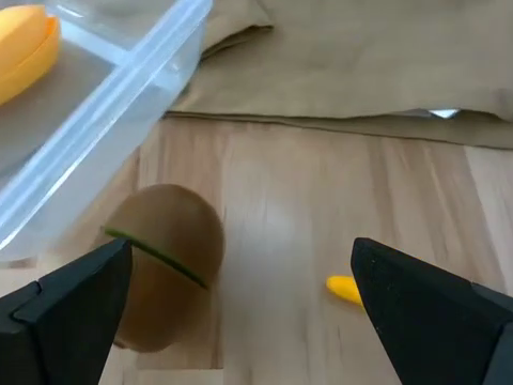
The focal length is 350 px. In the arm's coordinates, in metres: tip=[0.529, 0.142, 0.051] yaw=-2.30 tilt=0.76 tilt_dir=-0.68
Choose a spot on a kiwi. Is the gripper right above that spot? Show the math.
Kiwi: pixel (168, 257)
Spot straight below the gripper: (245, 285)
Offset right in the image ~ -0.027 m
Offset up in the image ~ 0.002 m
Image right, in the arm's axes = (cos(yaw), sin(yaw)) = (cos(-2.30), sin(-2.30)) = (-0.666, -0.746)
Image up, in the arm's axes = (-sin(yaw), cos(yaw)) = (0.746, -0.666)
Move = offset right * image right + offset up * image up = -0.027 * (-0.666, -0.746) + 0.002 * (0.746, -0.666) = (0.019, 0.019) m
New position = tip + move = (0.529, 0.142) + (0.019, 0.019) = (0.548, 0.161) m
Length of the move = sqrt(0.019**2 + 0.019**2) = 0.027 m
Lined up (within 0.02 m)? 0.027 >= 0.02, so no
